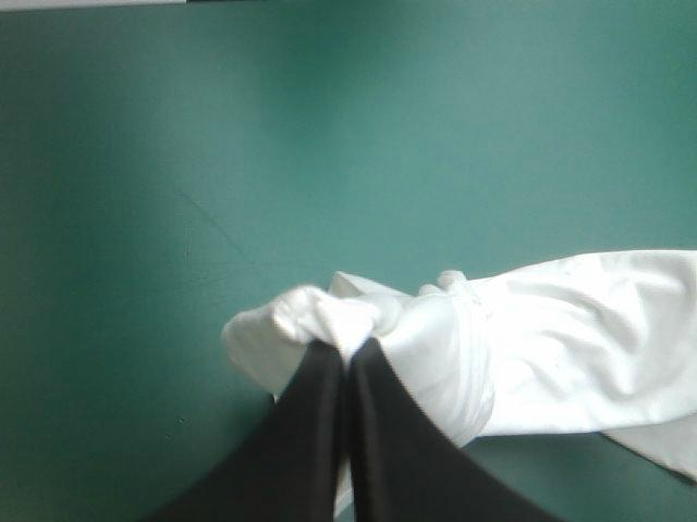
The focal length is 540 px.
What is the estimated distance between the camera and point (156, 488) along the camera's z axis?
0.369m

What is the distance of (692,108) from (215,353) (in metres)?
0.611

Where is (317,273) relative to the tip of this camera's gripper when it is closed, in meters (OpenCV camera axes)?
(-0.025, 0.002, 0.340)

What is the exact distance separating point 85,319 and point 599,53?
2.078ft

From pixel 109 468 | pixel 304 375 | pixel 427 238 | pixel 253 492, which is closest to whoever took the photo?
pixel 253 492

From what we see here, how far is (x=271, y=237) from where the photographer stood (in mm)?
470

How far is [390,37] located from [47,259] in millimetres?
418

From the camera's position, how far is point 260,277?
450 mm

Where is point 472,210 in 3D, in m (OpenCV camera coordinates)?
(0.124, -0.023, 0.522)

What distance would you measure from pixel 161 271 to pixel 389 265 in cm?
19.2

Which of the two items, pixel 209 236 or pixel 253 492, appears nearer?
pixel 253 492

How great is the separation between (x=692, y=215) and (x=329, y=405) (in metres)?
0.604

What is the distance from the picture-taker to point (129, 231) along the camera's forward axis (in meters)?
0.450

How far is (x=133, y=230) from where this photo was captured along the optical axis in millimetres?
451

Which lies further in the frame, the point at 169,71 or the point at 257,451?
the point at 169,71

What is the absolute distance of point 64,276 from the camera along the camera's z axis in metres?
0.422

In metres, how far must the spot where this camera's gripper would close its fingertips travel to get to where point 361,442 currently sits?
0.034

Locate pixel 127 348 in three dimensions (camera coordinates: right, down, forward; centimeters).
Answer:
(-16.2, 8.6, 40.6)

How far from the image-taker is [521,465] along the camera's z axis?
0.408 meters

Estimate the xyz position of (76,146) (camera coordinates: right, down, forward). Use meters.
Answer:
(-0.235, -0.078, 0.478)

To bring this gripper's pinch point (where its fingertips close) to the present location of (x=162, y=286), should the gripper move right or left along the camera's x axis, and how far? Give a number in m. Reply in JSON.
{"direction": "left", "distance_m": 0.147}

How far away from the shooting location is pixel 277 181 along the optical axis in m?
0.498

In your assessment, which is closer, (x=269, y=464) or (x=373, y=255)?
(x=269, y=464)

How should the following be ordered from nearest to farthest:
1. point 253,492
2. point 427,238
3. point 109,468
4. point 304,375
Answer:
point 253,492, point 304,375, point 109,468, point 427,238

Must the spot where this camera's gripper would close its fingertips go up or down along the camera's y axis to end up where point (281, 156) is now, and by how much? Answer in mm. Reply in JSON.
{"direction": "up", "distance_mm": 106}

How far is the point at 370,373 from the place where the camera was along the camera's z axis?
97 millimetres

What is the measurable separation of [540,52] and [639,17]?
0.580 ft
